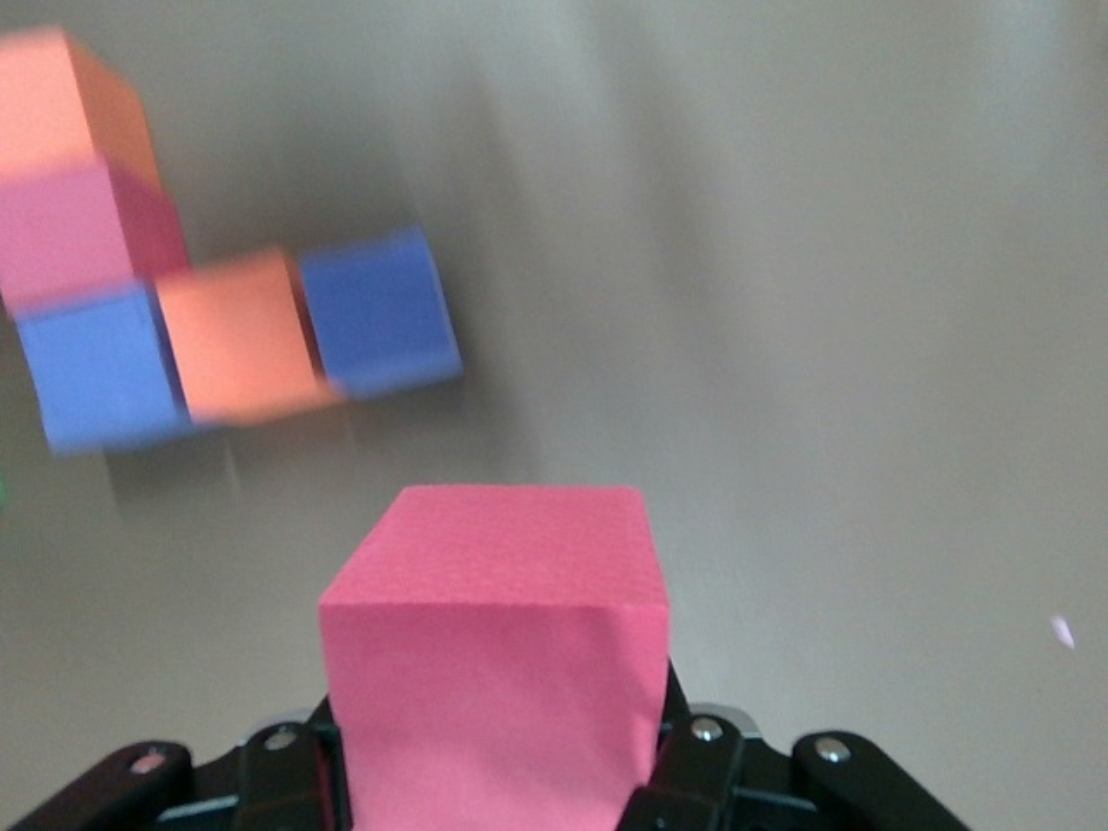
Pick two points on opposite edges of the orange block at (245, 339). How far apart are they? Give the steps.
Actual size ≈ 6.0 cm
Opposite edges: (177, 357), (308, 323)
Size in pixels = √((308 − 177)² + (357 − 323)²) = 135 px
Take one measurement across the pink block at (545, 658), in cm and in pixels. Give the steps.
Actual size ≈ 5.7 cm
Opposite edges: (324, 658), (667, 658)
Size in pixels = 667 − 324 = 343 px
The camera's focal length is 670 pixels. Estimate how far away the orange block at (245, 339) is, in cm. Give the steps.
Distance = focal length × actual size / size in pixels = 670 × 6.0 / 135 = 29.8 cm
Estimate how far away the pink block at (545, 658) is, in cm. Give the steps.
Distance = focal length × actual size / size in pixels = 670 × 5.7 / 343 = 11.1 cm
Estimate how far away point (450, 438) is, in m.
0.366
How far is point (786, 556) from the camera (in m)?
0.372
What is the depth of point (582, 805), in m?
0.118
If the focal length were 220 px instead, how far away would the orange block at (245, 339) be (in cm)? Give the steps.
Distance = focal length × actual size / size in pixels = 220 × 6.0 / 135 = 9.8 cm
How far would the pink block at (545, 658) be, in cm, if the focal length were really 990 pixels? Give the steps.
Distance = focal length × actual size / size in pixels = 990 × 5.7 / 343 = 16.5 cm
